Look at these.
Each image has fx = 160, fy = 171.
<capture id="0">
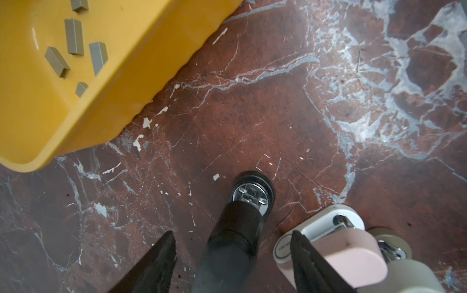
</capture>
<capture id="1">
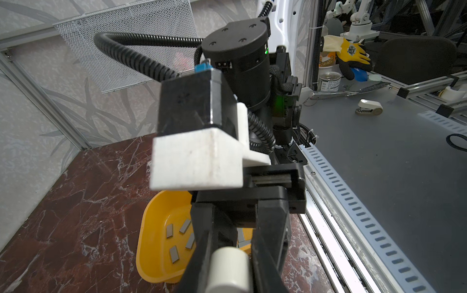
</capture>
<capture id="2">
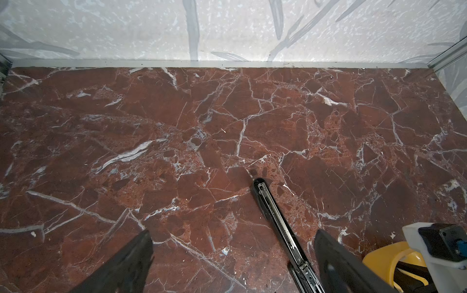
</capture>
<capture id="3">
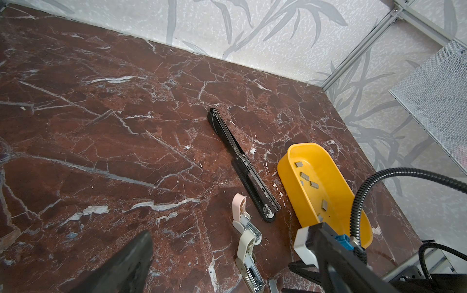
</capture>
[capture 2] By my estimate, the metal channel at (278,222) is 10.6 inches from the camera.
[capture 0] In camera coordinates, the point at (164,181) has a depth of 6.4 inches.
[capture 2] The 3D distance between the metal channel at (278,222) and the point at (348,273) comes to 8.5 inches.
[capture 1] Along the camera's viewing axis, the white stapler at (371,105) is 20.1 inches out.
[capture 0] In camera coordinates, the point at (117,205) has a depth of 7.4 inches.
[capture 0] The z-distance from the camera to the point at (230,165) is 5.6 inches.
